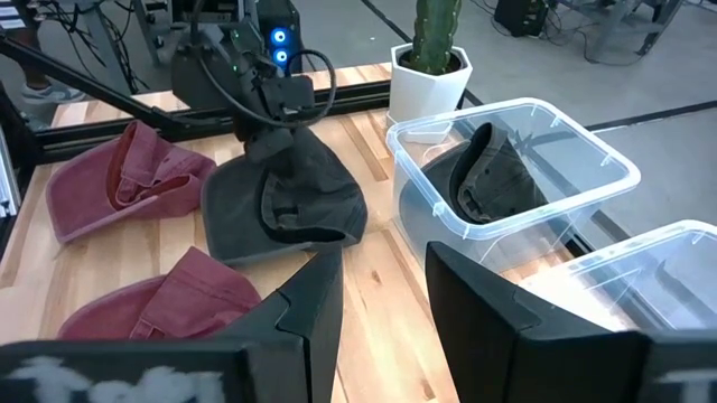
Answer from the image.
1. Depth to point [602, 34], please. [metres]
2.980 metres
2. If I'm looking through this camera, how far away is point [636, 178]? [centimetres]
40.1 centimetres
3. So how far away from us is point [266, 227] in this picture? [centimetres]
48.9 centimetres
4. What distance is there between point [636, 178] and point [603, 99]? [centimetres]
274.9 centimetres
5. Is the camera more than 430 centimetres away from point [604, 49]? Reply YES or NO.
NO
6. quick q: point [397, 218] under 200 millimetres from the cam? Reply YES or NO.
NO
